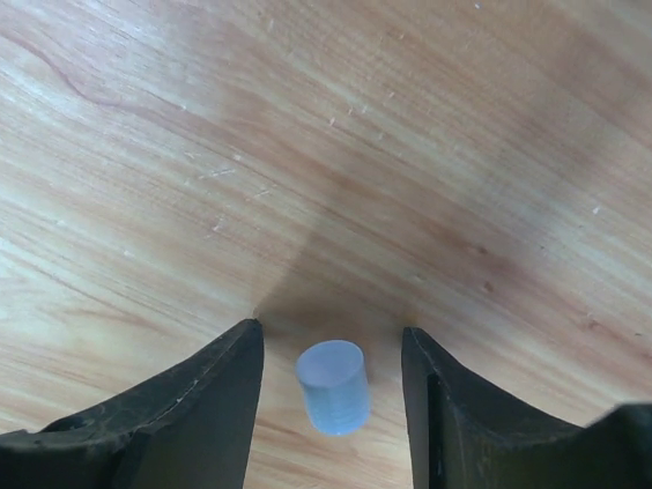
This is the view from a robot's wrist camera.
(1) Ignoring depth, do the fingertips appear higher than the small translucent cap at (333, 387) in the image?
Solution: yes
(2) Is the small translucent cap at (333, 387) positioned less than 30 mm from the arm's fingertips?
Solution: yes
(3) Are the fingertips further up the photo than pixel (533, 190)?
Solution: no
